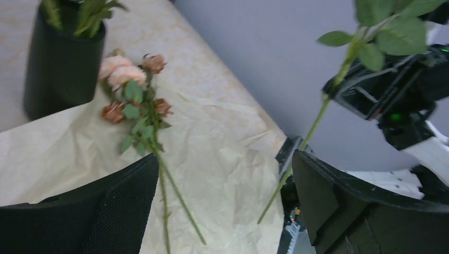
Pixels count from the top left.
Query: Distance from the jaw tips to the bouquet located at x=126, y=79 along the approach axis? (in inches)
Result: The bouquet located at x=126, y=79 is 11.7 inches ahead.
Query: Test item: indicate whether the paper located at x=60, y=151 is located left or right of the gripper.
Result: Left, I think.
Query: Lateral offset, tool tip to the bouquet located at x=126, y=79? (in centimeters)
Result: I'd say 21.1 centimeters left.
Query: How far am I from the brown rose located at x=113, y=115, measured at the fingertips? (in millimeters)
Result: 371 millimeters in a straight line.
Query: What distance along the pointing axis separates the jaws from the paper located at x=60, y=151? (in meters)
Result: 0.107 meters or so.
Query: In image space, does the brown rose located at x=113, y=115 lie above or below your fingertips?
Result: In the image, the brown rose located at x=113, y=115 is above the fingertips.
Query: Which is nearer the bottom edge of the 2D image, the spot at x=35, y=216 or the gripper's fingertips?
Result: The spot at x=35, y=216 is closer to the bottom edge than the gripper's fingertips.
